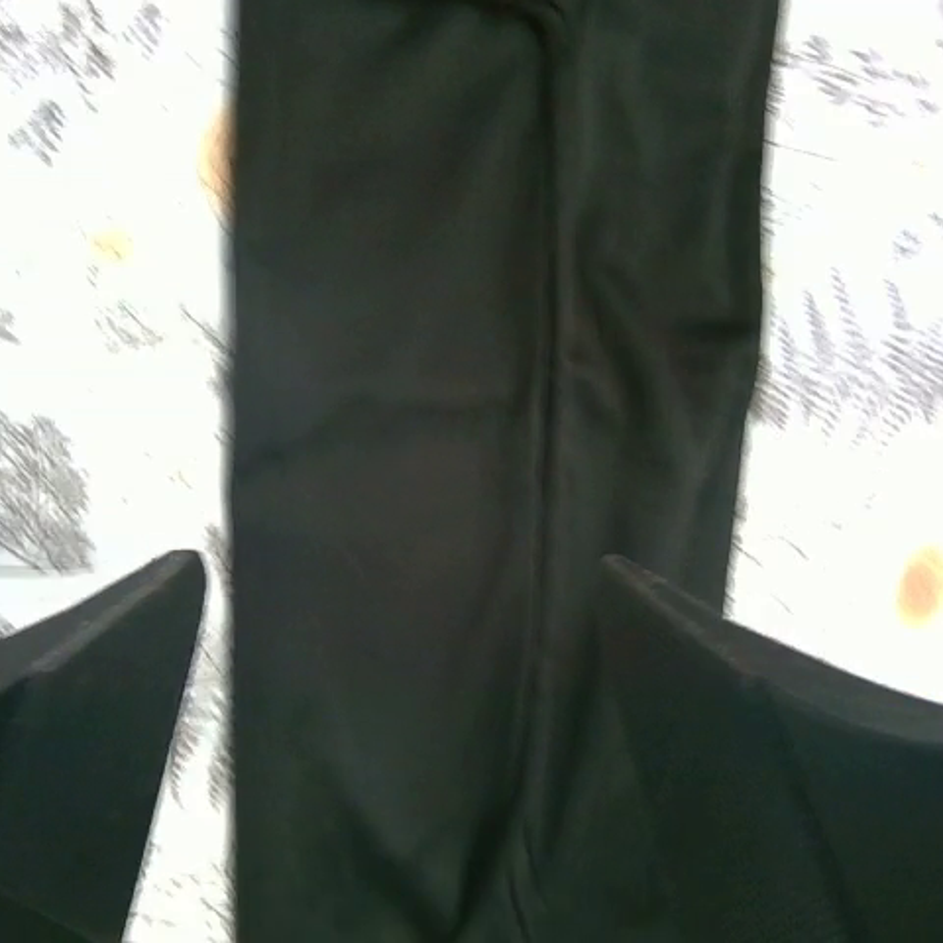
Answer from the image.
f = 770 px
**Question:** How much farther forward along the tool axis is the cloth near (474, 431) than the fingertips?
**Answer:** 10.1 centimetres

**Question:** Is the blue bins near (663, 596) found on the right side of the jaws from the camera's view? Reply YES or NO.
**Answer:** I'd need a view that shows the blue bins, and this one doesn't.

